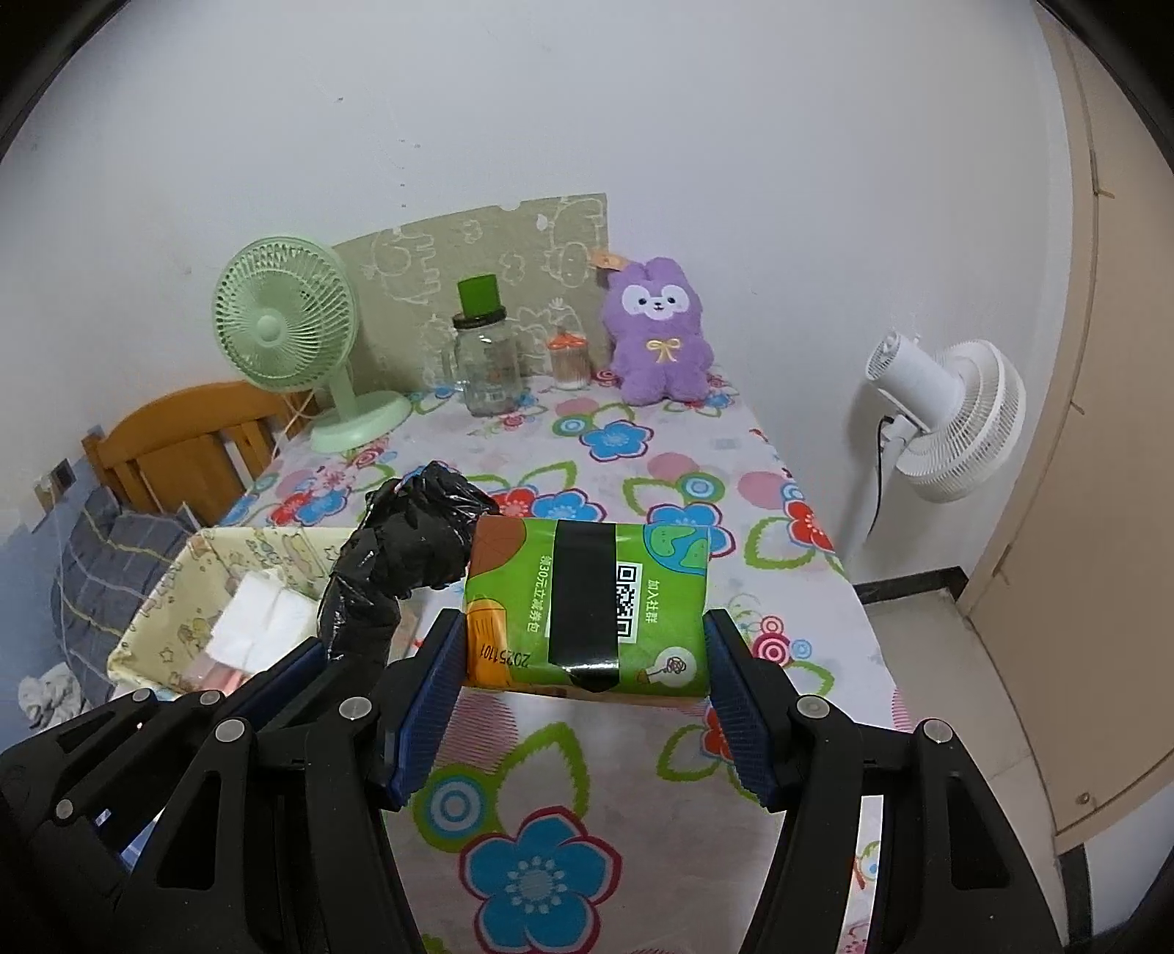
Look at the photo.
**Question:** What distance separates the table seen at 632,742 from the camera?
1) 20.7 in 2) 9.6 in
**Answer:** 2)

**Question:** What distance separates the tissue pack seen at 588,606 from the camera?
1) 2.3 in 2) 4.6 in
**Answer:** 2)

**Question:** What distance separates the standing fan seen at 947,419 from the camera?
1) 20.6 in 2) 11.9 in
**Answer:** 1)

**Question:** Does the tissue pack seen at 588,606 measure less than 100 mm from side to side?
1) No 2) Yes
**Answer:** 2)

